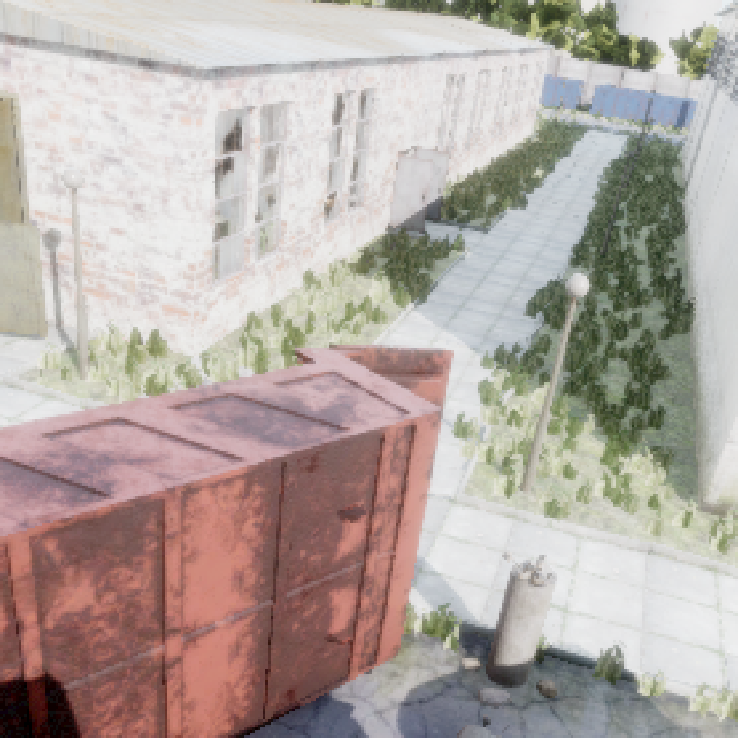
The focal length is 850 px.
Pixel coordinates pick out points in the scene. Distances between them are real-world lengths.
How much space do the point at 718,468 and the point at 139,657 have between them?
10061mm

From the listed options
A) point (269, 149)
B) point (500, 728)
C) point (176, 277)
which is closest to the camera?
point (500, 728)

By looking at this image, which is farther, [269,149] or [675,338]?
[269,149]

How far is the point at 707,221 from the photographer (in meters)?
27.3

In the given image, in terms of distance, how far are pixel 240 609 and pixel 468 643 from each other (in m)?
3.61

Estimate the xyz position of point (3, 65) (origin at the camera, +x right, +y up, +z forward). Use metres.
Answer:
(-6.34, 5.05, 16.34)

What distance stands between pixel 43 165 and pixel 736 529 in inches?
538

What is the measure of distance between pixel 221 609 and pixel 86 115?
38.1 feet

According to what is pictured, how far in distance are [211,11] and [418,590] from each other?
1712cm

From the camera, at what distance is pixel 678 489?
46.9 ft

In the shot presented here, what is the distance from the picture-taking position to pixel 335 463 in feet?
24.6

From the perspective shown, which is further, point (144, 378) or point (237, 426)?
point (144, 378)

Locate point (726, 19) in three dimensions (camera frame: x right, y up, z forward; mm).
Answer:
(19691, 18438, 51365)

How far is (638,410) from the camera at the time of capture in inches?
687

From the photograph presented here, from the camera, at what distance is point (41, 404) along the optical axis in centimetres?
1431

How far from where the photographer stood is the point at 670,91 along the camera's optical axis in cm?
8190

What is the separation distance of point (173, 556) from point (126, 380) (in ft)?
29.4

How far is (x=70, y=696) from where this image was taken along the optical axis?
6280 millimetres

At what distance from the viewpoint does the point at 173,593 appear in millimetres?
6613

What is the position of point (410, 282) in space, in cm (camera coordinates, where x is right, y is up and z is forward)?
(110, 205, 2335)

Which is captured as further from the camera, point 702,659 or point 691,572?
point 691,572

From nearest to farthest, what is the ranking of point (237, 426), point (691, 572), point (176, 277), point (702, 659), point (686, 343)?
1. point (237, 426)
2. point (702, 659)
3. point (691, 572)
4. point (176, 277)
5. point (686, 343)

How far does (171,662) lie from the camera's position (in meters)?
6.85
